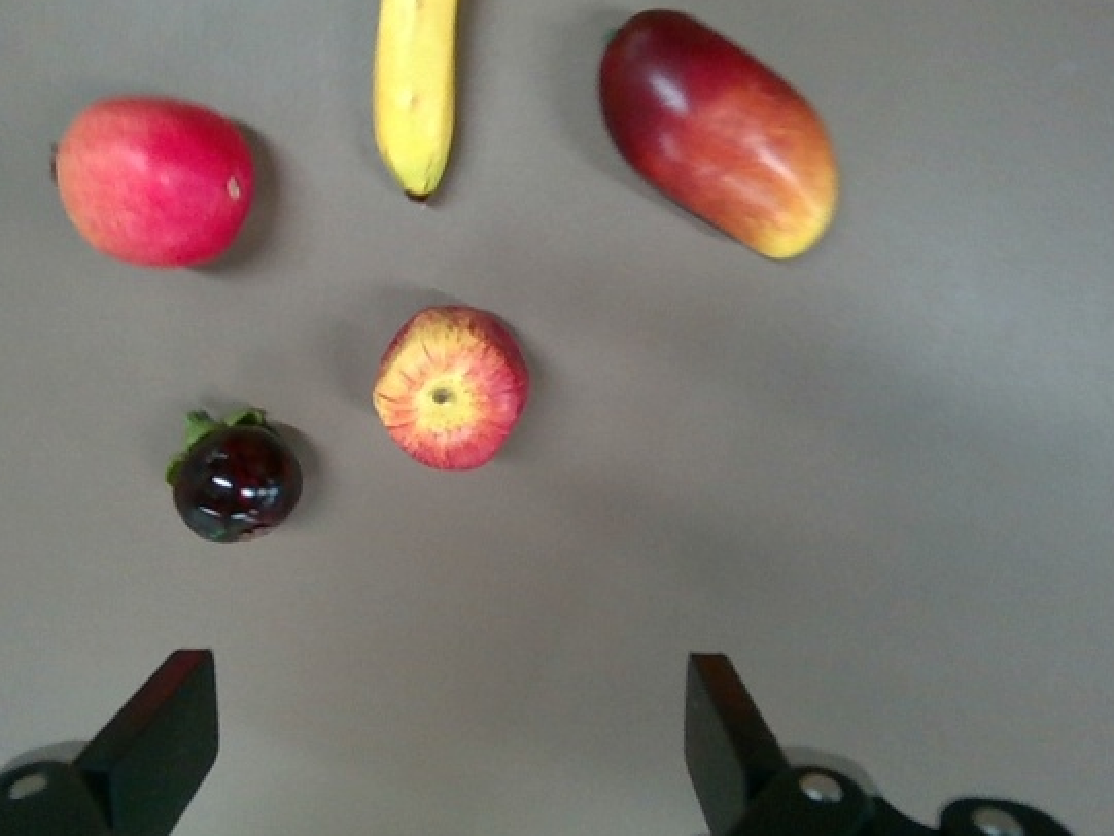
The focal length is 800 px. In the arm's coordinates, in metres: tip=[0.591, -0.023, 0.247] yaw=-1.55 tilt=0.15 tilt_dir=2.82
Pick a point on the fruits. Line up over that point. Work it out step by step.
Fruits: pixel (451, 390)
Where the gripper would land: (499, 434)
Error right in the picture ~ -0.020 m
Error up in the picture ~ 0.020 m
Picture right, in the arm's axes = (cos(yaw), sin(yaw)) = (cos(-1.55), sin(-1.55)) = (0.021, -1.000)
Picture up, in the arm's axes = (-sin(yaw), cos(yaw)) = (1.000, 0.021)
Move = error right * picture right + error up * picture up = -0.020 * (0.021, -1.000) + 0.020 * (1.000, 0.021) = (0.020, 0.020) m
Target = tip + move = (0.591, -0.023) + (0.020, 0.020) = (0.611, -0.003) m
Distance to move = sqrt(0.020**2 + 0.020**2) = 0.028 m
Already lined up (within 0.02 m)? 0.028 >= 0.02, so no
